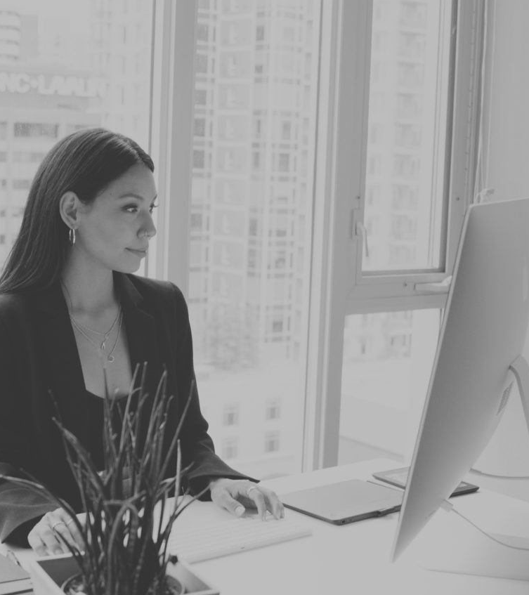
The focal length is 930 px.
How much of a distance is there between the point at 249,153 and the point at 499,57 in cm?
114

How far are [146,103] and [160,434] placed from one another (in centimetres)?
183

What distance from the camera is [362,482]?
1.96 metres

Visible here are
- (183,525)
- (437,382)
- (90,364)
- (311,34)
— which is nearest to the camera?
(437,382)

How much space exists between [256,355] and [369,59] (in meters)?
1.07

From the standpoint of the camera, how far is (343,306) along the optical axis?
10.4ft

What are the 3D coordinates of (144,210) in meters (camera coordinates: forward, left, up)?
(2.07, 0.27, 0.19)

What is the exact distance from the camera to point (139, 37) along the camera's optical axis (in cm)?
267

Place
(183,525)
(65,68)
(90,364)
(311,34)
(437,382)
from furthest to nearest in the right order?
(311,34) → (65,68) → (90,364) → (183,525) → (437,382)

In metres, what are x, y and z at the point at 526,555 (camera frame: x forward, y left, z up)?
(1.57, -0.44, -0.43)

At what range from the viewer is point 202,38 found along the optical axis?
277 cm

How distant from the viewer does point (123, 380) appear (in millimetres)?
2064

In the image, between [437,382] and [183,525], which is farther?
[183,525]

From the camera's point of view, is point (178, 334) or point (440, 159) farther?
point (440, 159)

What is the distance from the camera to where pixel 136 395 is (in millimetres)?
2051

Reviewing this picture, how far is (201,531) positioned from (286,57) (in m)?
1.85

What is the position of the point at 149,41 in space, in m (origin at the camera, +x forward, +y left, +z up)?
(2.69, 0.33, 0.74)

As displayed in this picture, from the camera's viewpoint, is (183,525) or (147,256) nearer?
(183,525)

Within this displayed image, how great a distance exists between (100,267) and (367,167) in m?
1.42

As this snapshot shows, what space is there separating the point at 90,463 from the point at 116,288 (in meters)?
1.17

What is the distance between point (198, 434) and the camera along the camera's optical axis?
2.07 metres

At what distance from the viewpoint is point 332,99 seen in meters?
3.08

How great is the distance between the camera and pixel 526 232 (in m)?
1.49
